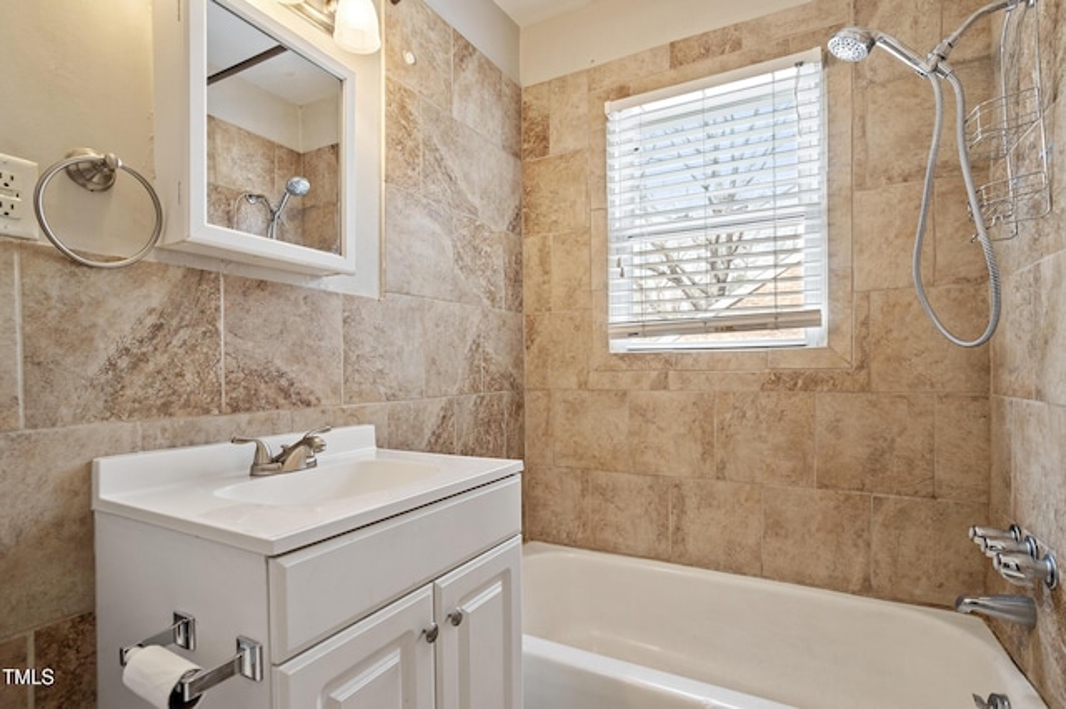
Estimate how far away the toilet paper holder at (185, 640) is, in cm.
70.5
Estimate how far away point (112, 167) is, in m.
0.94
